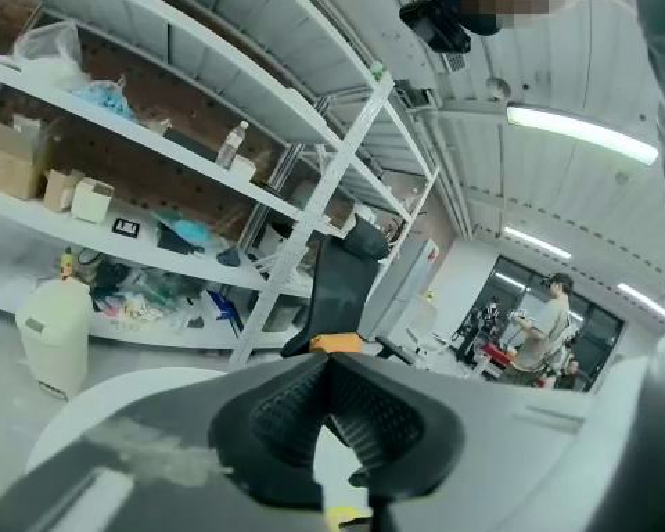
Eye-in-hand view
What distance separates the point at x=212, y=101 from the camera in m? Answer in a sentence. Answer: The range from the camera to the point at x=212, y=101 is 0.92 metres.
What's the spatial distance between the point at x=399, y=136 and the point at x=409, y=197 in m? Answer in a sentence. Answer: The 3D distance between the point at x=399, y=136 and the point at x=409, y=197 comes to 0.56 metres.
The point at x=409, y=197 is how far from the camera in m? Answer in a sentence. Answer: The picture puts the point at x=409, y=197 at a depth of 1.66 metres.
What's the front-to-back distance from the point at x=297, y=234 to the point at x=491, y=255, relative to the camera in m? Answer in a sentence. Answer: Measured from the camera, the point at x=491, y=255 sits behind the point at x=297, y=234 by 2.98 metres.
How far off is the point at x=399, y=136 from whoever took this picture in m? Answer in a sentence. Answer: From the lens, the point at x=399, y=136 is about 1.22 metres away.
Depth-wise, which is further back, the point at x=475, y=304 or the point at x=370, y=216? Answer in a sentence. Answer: Between the point at x=475, y=304 and the point at x=370, y=216, the object deeper in the scene is the point at x=475, y=304.
